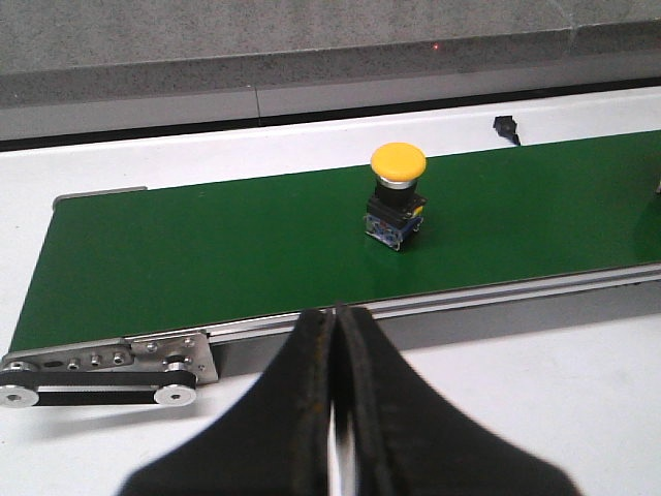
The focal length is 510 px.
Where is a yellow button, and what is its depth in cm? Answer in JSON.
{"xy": [400, 162], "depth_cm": 32.4}
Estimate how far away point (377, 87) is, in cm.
61.4
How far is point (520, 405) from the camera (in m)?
0.370
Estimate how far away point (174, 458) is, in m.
0.061
